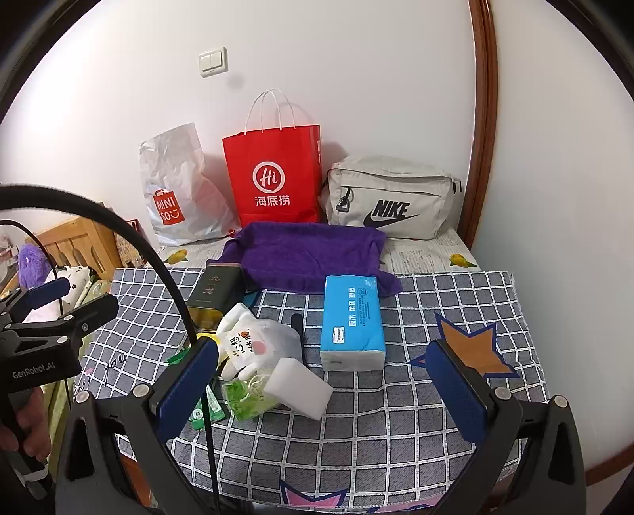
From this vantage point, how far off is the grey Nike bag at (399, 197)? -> Somewhere near 56.8 centimeters.
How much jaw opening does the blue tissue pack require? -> I'd say 8.5 centimeters.
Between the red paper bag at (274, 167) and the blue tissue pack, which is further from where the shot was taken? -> My answer is the red paper bag.
